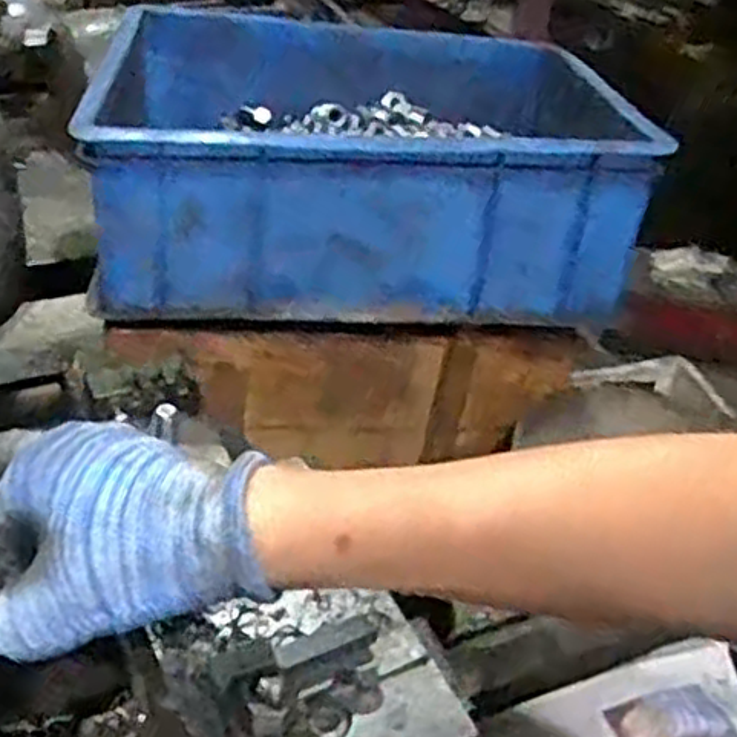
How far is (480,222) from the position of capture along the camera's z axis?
2.148 feet

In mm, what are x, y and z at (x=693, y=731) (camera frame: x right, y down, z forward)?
(201, 223, 632)

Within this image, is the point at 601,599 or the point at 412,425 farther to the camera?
the point at 412,425

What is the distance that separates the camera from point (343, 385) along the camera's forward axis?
72.1 centimetres

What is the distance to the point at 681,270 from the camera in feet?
7.742

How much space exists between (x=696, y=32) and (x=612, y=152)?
1909 millimetres

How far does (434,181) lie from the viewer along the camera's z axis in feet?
2.048

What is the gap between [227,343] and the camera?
27.06 inches

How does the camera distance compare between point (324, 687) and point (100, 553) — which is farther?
point (324, 687)

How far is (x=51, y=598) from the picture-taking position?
33.5cm

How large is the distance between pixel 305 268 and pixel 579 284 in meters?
0.199

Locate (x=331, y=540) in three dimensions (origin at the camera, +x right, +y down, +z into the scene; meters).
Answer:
(-0.013, 0.059, 0.344)

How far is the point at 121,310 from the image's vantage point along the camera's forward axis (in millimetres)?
658

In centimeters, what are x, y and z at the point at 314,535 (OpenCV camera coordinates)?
(-1.9, 5.8, 34.4)

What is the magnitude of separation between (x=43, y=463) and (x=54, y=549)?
33 millimetres

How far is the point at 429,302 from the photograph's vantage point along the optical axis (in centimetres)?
68.7

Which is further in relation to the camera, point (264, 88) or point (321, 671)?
point (264, 88)

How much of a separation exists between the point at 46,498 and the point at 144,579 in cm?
4.6

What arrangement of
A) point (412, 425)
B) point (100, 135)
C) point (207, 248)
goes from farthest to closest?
1. point (412, 425)
2. point (207, 248)
3. point (100, 135)

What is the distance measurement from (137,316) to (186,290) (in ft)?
0.127

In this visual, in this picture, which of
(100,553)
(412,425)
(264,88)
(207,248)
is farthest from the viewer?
(264,88)

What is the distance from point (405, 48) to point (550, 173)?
292mm

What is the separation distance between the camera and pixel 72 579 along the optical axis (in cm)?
33.5
